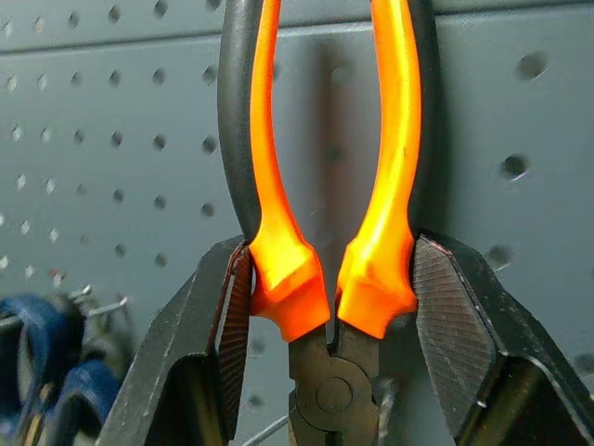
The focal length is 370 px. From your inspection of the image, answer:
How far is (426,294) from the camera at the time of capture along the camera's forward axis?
8.3cm

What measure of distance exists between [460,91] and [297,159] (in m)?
0.05

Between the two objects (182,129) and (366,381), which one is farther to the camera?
(182,129)

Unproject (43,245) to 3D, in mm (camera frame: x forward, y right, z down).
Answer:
(196, -135, 14)

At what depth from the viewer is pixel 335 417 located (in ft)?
0.29

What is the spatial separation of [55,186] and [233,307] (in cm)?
16.0

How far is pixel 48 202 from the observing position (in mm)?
188

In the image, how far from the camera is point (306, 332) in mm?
86

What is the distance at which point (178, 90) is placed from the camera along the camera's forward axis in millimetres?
141

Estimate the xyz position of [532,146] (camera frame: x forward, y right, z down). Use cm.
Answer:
(9.8, 6.5, -2.0)

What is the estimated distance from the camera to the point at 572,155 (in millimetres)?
96

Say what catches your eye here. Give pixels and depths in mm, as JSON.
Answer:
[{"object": "orange-and-black-handled pliers", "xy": [369, 265], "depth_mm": 83}]

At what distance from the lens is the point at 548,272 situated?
0.10 metres

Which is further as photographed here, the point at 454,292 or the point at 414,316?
the point at 414,316

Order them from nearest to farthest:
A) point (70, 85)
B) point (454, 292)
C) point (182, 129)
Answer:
1. point (454, 292)
2. point (182, 129)
3. point (70, 85)

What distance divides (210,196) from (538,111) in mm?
109

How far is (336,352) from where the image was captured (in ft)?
0.29

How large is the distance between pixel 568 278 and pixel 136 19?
174 mm
